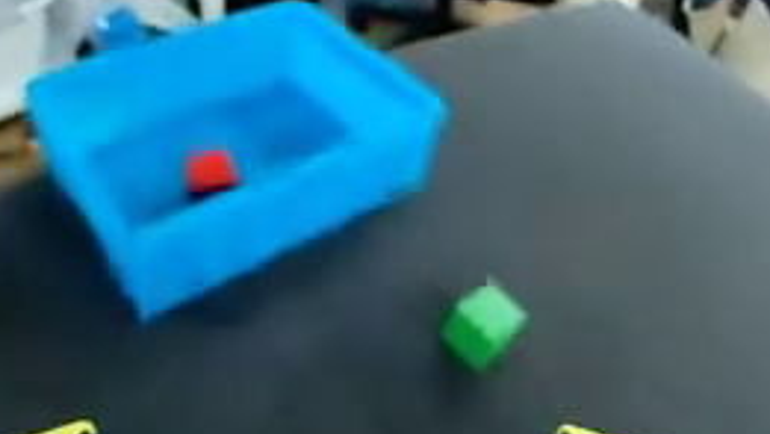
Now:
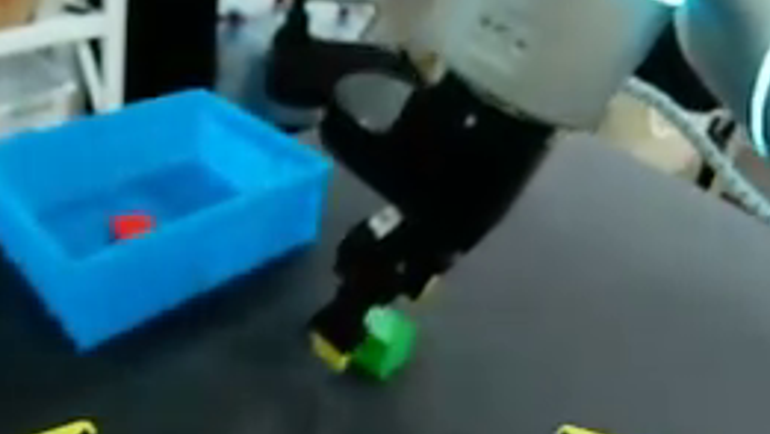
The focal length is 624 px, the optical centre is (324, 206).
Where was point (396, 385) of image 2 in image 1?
[491, 378]
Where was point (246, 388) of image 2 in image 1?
[322, 370]
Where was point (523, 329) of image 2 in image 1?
[632, 312]
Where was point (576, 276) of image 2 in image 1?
[695, 248]
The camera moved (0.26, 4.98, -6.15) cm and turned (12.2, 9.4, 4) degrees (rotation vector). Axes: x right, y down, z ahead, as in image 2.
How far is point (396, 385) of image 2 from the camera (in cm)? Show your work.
Same point in image 1: (491, 378)
Lens distortion: too large to triangulate
Depth by eye: about 38.9 cm
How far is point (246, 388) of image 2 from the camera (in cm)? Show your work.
Same point in image 1: (322, 370)
Lens distortion: small
Corrected for the turn = (322, 370) rotated by (-12.2, -9.4, -4) degrees = (231, 530)
Disparity in y = 530 - 388 = 142 px
Pixels from centre = 530 - 206 = 324 px
Depth = (focal length * move down - pixels from centre * move ahead) / disparity = (624 * 4.98 - 324 * (-6.15)) / 142 = (3107.52 - (-1992.6)) / 142 = 5100.12 / 142 = 35.9 cm
